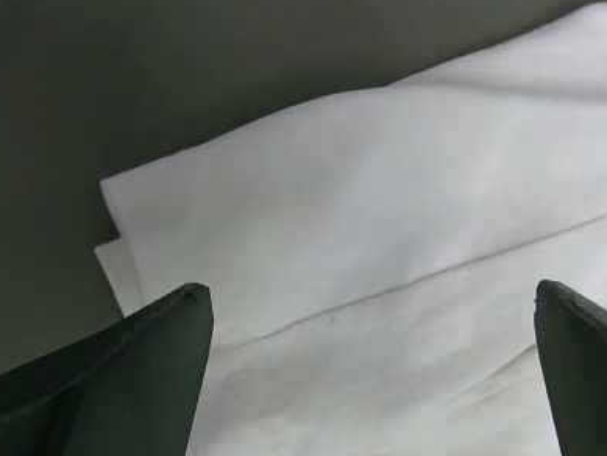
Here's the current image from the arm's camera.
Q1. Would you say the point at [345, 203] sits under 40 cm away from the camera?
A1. Yes

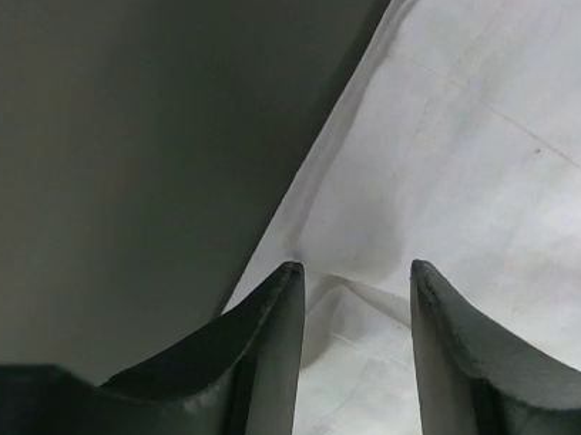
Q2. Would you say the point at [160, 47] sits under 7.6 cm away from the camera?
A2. No

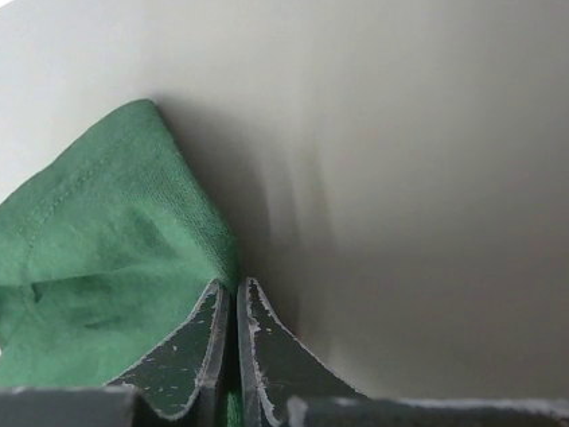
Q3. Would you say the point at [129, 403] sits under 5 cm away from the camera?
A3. Yes

